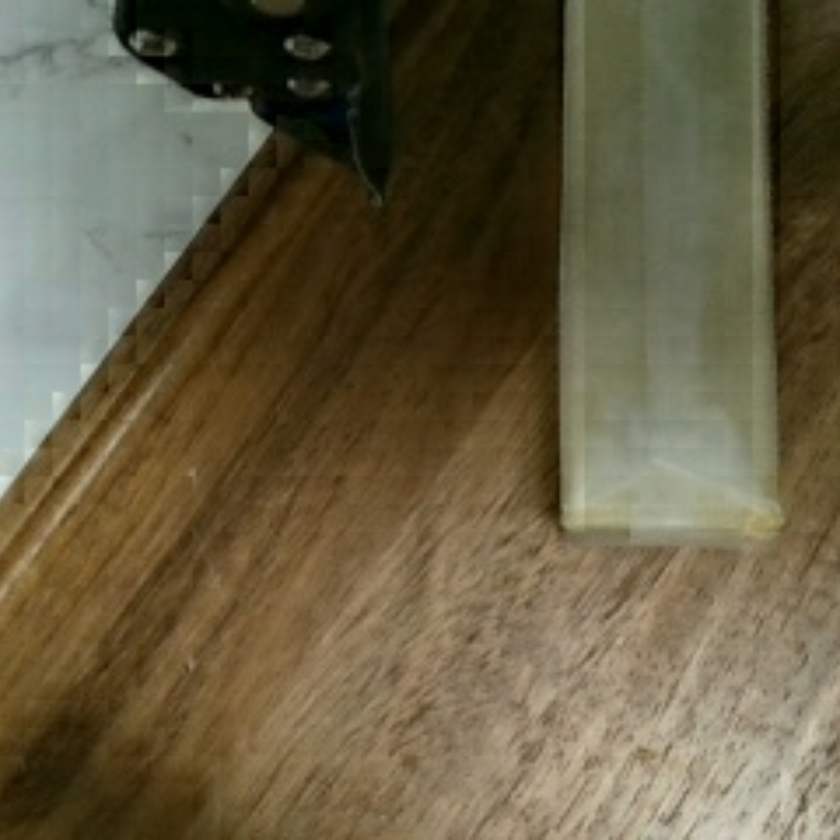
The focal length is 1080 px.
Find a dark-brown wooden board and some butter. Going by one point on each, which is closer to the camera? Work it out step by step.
Dark-brown wooden board: pixel (390, 666), depth ≈ 19.0 cm
Butter: pixel (666, 299), depth ≈ 16.3 cm
Compare the depths: 16.3 < 19.0
Closer: butter
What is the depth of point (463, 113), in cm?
20.7
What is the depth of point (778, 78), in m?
0.20
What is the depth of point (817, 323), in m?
0.19
